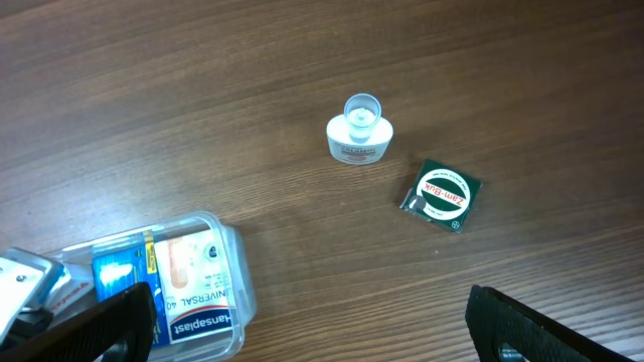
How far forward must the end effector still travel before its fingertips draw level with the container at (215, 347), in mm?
~179 millimetres
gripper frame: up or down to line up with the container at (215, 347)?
down
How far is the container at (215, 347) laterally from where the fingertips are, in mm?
left 117 millimetres
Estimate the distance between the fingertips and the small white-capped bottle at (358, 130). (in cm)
~20.9 centimetres
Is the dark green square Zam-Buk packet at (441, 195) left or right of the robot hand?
right
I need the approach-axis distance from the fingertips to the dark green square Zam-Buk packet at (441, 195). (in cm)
~24.6 centimetres
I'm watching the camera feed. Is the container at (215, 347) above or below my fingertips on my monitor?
below
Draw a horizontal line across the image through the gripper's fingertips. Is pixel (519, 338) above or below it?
below
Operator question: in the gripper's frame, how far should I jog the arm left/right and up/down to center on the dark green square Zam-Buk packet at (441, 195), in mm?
right 132 millimetres, then down 92 millimetres
